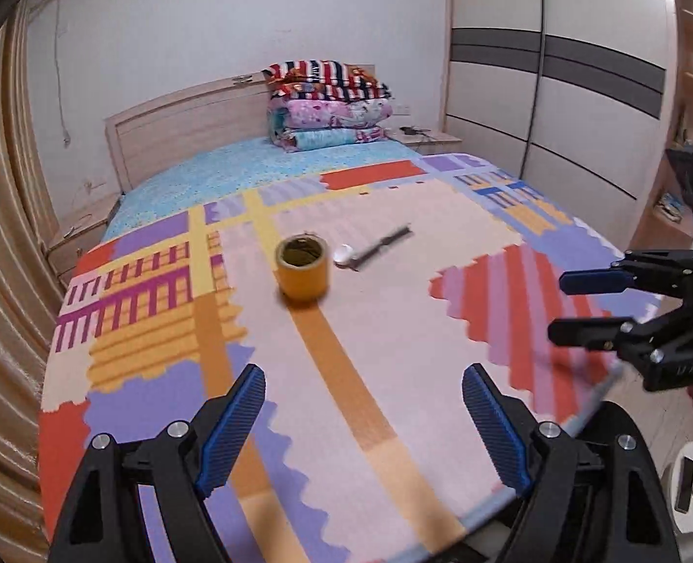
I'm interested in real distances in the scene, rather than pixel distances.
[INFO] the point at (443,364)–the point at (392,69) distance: 2.214 meters
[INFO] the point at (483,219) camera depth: 0.371 meters
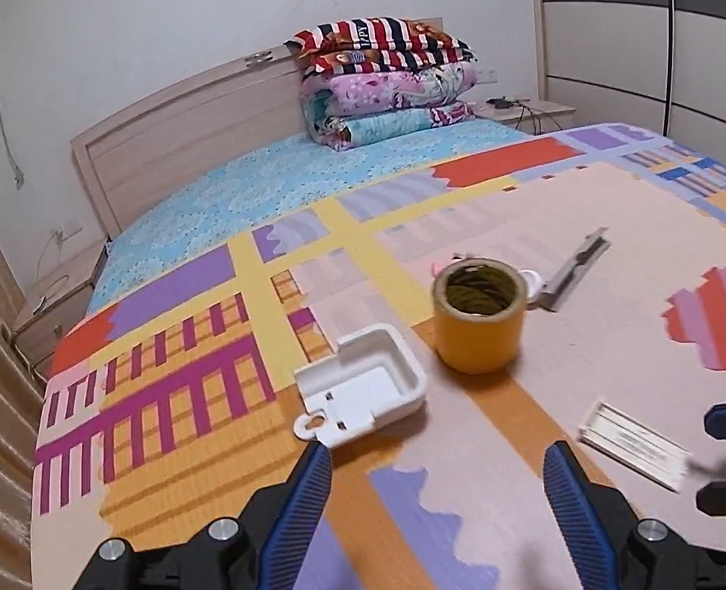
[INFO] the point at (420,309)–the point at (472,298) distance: 0.046 meters
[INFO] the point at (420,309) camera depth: 0.250 meters
